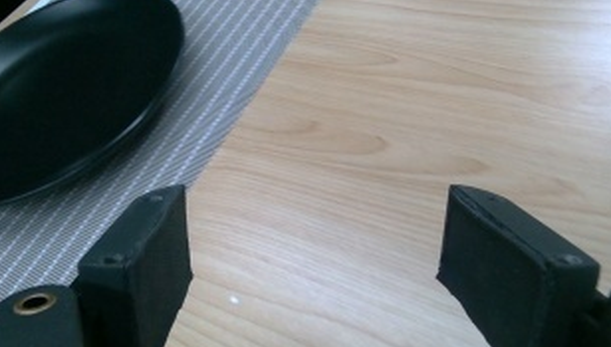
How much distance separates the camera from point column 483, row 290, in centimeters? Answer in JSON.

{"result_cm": 8.5}

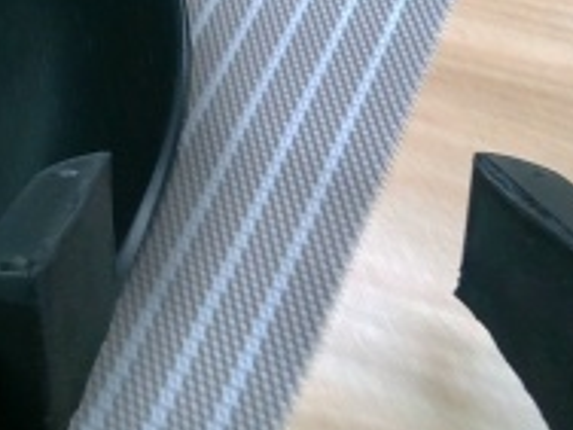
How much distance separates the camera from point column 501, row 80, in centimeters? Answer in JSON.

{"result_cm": 16.7}

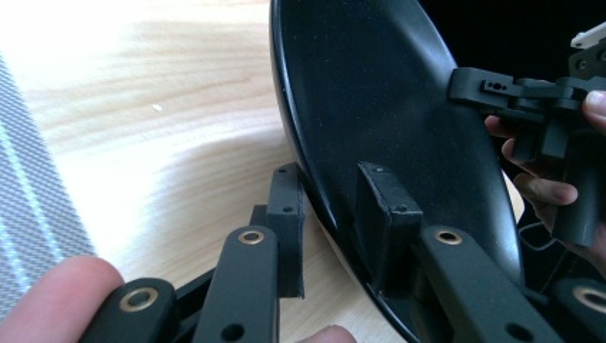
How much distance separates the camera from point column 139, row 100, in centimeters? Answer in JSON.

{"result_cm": 18.6}

